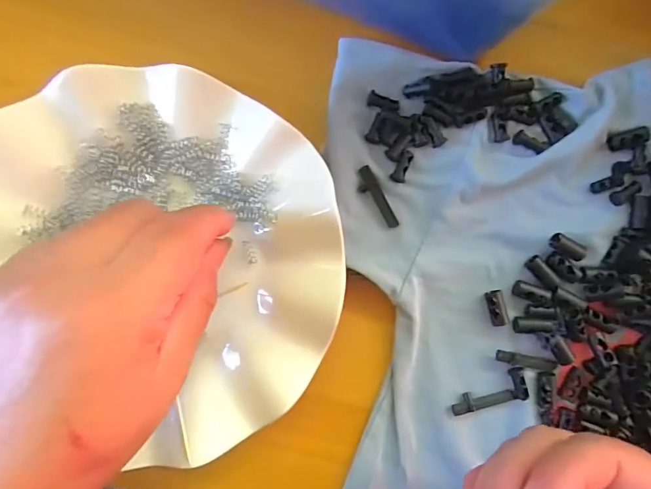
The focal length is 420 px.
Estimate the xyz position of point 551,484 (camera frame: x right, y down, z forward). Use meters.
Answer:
(0.074, 0.079, 0.133)

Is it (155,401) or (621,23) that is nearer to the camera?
(155,401)

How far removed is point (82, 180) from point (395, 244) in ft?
0.52

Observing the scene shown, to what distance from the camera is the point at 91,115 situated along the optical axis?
0.680 ft

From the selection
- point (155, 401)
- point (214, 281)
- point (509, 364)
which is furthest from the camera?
point (509, 364)

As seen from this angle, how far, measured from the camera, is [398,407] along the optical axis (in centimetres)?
21.8

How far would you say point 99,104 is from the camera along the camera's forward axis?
20.6cm

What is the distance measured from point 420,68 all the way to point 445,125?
0.03m

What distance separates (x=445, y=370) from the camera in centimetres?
22.0

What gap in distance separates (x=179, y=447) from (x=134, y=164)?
0.14m

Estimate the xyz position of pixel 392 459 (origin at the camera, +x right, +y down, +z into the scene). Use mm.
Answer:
(36, 112, 219)

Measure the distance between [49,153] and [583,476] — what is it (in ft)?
0.86

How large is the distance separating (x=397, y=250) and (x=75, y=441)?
0.500ft

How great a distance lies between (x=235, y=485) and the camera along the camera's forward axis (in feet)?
0.73

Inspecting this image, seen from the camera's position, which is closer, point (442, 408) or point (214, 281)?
point (214, 281)

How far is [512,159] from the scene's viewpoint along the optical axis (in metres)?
0.22

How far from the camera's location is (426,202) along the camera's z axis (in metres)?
0.22

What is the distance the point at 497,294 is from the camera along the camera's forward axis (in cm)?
21.6

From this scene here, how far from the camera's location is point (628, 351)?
0.696 ft

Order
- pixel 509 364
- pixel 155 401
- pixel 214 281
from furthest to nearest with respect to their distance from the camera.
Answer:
pixel 509 364, pixel 214 281, pixel 155 401

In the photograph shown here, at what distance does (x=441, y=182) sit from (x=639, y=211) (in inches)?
4.28

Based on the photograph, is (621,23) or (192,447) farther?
(621,23)

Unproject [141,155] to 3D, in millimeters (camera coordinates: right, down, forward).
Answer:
(-89, -43, 214)
